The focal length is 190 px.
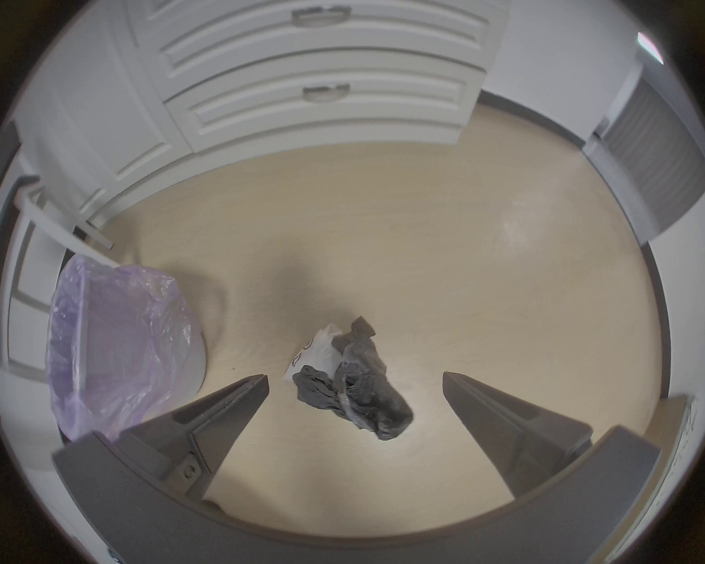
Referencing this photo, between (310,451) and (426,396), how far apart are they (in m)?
0.206

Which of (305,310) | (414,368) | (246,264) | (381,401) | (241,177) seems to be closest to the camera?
(381,401)

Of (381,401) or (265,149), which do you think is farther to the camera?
(265,149)

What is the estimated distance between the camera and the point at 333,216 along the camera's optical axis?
38.3 centimetres

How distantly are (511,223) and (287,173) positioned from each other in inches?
23.20

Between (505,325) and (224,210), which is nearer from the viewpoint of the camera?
(505,325)

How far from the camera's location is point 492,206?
40.2cm

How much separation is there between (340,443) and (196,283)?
16.26 inches

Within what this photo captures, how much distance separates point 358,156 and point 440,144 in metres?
0.282

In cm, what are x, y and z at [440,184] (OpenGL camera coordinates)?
(22.0, 24.5, -42.1)

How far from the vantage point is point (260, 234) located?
1.219 feet

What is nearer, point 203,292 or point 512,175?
point 203,292

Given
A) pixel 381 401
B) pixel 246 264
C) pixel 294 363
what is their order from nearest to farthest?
1. pixel 381 401
2. pixel 294 363
3. pixel 246 264

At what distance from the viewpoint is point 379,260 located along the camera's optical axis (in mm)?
347

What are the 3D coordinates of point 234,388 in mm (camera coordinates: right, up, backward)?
(-49, -44, -65)

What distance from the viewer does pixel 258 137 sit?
0.410m

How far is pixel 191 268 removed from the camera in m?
0.350

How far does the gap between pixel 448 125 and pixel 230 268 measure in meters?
0.687

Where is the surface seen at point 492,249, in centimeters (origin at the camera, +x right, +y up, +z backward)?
(30.6, 7.2, -35.7)

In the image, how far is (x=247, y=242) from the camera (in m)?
0.366

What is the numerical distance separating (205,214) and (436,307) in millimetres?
575

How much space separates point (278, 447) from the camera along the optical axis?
0.772ft

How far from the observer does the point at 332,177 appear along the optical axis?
1.401 ft
